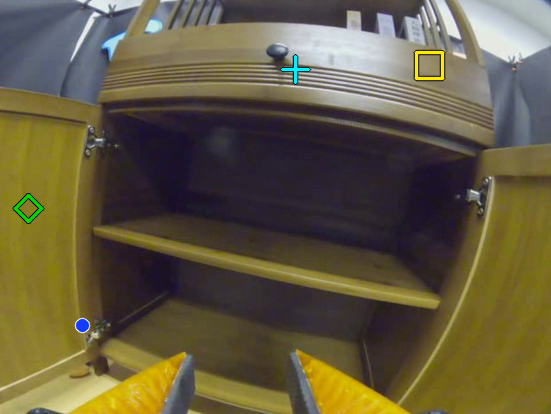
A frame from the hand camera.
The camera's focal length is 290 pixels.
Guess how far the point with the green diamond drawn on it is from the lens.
27.3cm
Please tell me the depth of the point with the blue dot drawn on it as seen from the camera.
38.2cm
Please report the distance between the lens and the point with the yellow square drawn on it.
28.5cm
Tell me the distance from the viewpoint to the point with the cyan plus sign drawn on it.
31.4cm
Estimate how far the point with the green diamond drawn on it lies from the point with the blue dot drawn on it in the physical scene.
26.5cm
